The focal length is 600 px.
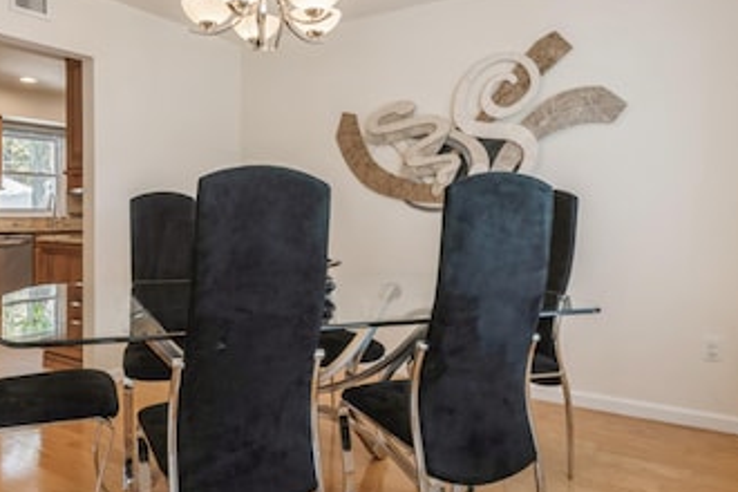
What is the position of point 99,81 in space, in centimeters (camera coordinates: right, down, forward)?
(-165, -100, 339)

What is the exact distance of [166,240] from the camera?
9.50 feet

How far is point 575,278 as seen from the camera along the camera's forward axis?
351cm

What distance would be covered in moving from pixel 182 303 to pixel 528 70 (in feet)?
7.91

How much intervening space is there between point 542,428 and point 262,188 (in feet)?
7.80

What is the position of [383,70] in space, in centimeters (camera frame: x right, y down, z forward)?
(6, -116, 398)

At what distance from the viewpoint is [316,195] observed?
4.62 ft

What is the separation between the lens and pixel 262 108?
4.44m

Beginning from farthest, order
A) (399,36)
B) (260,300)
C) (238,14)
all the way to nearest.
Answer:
(399,36) → (238,14) → (260,300)

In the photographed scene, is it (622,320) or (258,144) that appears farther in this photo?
(258,144)

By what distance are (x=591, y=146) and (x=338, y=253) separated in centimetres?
170

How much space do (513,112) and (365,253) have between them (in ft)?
4.17

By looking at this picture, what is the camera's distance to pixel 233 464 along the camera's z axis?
56.0 inches

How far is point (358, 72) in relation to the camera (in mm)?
4065

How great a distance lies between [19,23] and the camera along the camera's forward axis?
2913 mm

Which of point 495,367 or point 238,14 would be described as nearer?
point 495,367

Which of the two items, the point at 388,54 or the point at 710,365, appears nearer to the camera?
the point at 710,365

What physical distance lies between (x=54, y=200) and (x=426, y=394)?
633 cm

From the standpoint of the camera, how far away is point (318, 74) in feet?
13.8

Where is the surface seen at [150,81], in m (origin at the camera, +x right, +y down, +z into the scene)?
(-1.46, -1.09, 3.75)

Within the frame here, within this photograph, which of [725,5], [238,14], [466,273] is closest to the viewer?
[466,273]

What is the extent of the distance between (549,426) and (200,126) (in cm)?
290

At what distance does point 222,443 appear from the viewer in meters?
1.41
